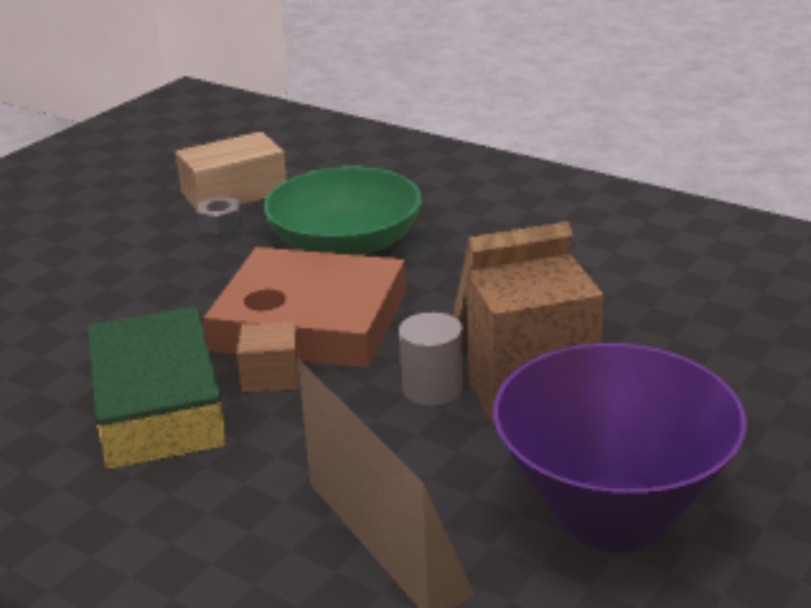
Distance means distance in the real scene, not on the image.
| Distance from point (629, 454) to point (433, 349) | 0.137 m |
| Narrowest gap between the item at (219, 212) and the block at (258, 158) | 0.010 m |
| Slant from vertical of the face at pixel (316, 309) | 90° |
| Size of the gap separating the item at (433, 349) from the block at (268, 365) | 0.067 m |
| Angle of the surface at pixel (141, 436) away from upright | 1° |
